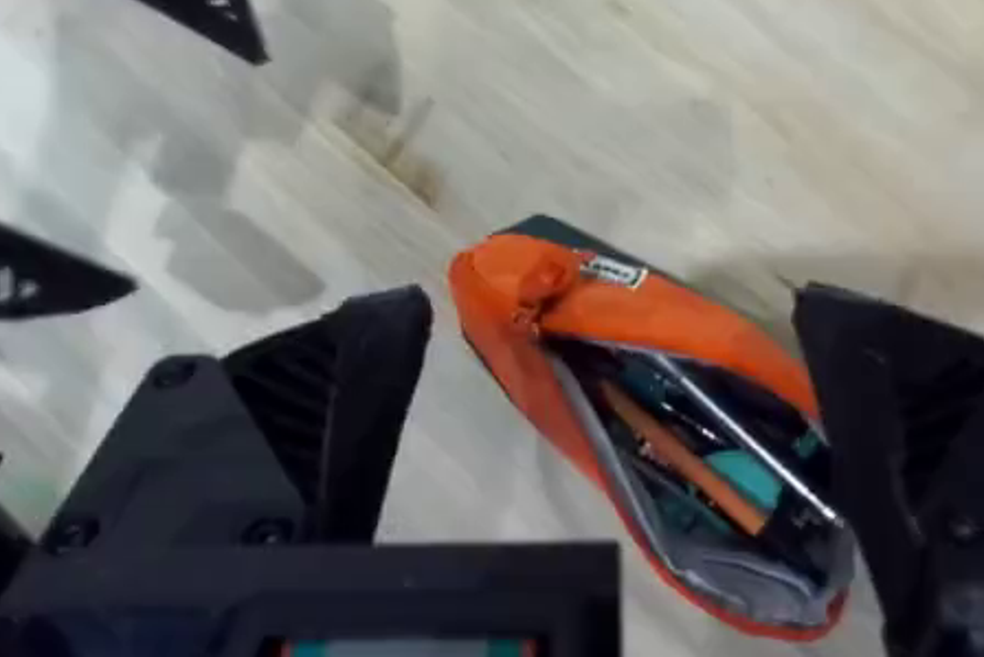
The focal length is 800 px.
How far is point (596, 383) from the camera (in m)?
0.356
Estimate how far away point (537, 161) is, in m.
0.422
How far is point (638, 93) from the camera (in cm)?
41.8
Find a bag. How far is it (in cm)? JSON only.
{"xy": [657, 390], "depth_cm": 37.0}
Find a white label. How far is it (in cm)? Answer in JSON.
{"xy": [605, 269], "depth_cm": 37.1}
